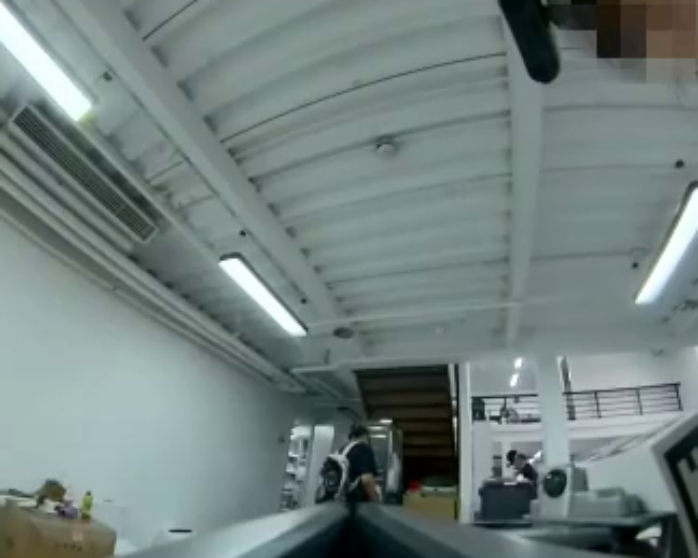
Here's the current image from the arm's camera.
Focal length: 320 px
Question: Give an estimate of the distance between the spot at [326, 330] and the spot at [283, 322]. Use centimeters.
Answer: 84.1 centimeters

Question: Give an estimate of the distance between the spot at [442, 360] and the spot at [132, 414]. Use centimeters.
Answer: 319.1 centimeters

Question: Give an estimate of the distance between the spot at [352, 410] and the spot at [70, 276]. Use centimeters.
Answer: 425.9 centimeters

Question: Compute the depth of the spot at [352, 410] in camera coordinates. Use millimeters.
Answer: 4991 millimeters

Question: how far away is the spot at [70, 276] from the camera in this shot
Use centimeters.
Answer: 221.9 centimeters

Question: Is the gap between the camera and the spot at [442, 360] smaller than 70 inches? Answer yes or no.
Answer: no

